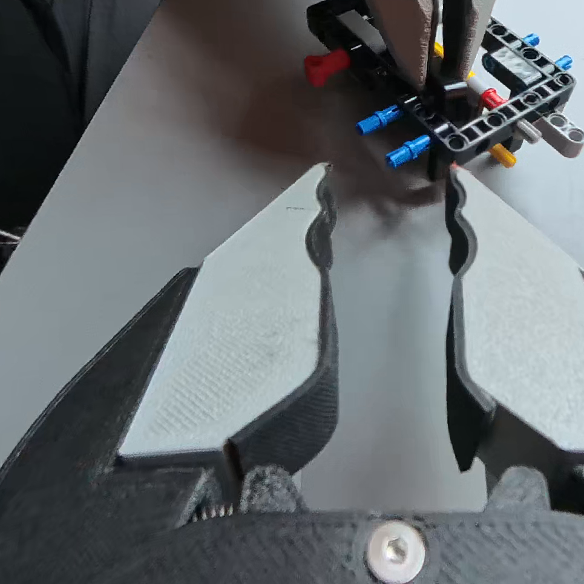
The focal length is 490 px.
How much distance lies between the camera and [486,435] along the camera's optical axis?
70 millimetres

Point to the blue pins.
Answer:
(406, 154)

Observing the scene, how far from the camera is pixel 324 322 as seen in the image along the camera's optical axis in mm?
85

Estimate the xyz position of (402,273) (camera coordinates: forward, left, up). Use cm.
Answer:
(16.8, -4.0, 0.7)

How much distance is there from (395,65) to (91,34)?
24.8 cm

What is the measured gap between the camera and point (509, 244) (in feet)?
0.31

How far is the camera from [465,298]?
0.09m

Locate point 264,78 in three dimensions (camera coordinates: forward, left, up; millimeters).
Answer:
(190, 9, 86)

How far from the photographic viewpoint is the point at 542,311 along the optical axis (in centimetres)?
7.9

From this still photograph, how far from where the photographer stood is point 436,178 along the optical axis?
0.16 meters

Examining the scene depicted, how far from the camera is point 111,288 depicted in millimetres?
171

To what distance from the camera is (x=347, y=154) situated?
0.592 feet
